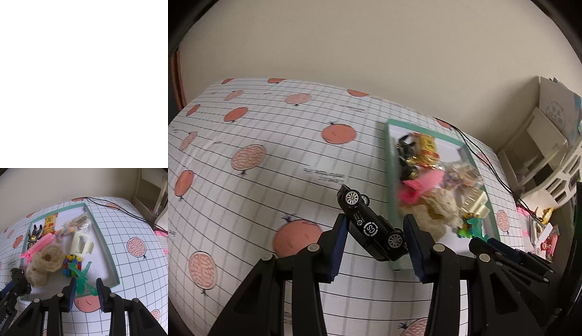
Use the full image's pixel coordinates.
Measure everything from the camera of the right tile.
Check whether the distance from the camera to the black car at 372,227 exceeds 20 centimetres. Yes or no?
No.

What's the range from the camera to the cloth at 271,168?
About 21.9 centimetres.

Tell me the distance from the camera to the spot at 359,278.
About 17.0 centimetres.

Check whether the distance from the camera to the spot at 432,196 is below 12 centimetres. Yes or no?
No.

